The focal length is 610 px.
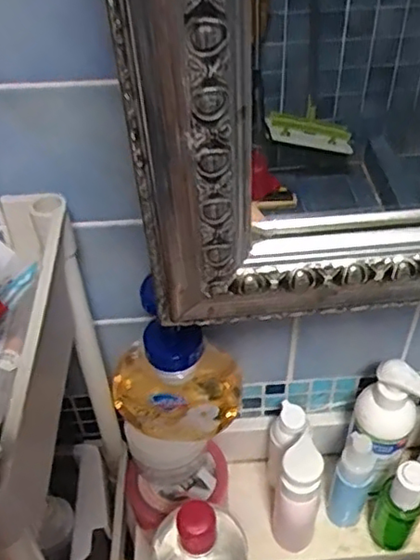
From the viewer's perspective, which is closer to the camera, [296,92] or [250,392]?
[250,392]

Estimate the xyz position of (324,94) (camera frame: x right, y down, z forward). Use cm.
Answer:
(39.3, -63.8, 207.9)

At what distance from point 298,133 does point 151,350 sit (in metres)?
1.796

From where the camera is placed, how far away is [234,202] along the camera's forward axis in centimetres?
20.9

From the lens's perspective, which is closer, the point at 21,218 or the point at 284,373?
the point at 21,218

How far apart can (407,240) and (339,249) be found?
1.09 inches

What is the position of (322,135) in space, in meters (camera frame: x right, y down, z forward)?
(0.398, -0.510, 2.140)

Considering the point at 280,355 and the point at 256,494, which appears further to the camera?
the point at 256,494

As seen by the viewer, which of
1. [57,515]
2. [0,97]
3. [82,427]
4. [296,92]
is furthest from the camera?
[296,92]

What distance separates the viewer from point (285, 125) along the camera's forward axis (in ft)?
6.803

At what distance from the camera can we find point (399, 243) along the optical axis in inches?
9.35

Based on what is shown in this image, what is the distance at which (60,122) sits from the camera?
0.352 metres

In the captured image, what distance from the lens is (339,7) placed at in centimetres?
193.1

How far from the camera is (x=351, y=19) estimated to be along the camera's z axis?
77.25 inches

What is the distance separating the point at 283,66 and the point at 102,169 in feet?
5.811

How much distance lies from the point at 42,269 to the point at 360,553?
41.8cm

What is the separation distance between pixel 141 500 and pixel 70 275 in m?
0.218

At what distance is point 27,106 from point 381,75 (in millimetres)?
2001

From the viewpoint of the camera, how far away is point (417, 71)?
2.129 meters

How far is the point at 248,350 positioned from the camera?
1.719ft

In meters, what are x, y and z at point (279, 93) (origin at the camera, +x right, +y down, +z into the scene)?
(0.248, -0.662, 2.155)

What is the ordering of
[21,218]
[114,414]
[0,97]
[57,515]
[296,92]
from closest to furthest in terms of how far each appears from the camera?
[0,97]
[21,218]
[57,515]
[114,414]
[296,92]

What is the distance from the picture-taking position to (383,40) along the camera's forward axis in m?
1.998
